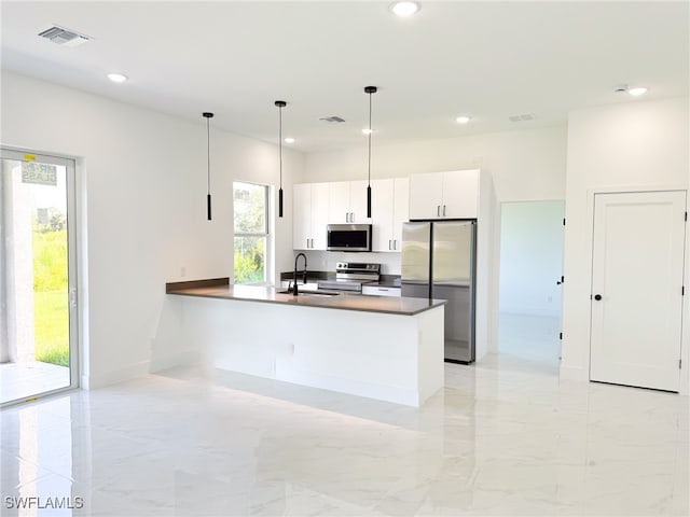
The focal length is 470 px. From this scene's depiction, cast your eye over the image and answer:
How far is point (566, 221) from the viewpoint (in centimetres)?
501

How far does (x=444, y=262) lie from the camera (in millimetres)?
5727

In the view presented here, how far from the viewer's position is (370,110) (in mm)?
4941

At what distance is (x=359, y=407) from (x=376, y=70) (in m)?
2.85

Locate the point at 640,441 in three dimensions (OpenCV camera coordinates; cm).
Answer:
(216, 134, 344)

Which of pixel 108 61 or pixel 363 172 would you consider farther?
pixel 363 172

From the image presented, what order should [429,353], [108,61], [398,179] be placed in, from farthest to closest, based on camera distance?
[398,179]
[429,353]
[108,61]

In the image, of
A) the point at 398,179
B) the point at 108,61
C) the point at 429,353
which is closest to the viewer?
the point at 108,61

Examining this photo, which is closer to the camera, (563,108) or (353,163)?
(563,108)

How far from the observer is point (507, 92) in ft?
14.2

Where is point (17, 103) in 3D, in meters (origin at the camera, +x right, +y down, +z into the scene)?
(-2.77, -1.31, 3.99)

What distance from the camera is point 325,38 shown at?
10.4 feet

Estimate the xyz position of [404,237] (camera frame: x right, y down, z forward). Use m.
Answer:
(0.76, -0.27, 5.97)

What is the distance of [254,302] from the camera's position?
480 centimetres

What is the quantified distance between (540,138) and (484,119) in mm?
957

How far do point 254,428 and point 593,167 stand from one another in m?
4.15

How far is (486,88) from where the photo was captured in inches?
167

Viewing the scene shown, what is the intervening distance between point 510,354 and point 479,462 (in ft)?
10.7

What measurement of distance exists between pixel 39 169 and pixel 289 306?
104 inches

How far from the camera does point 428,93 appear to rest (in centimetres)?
436

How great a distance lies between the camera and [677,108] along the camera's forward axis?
14.7ft

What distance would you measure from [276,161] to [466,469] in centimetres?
503

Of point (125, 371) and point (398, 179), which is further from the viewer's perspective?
point (398, 179)
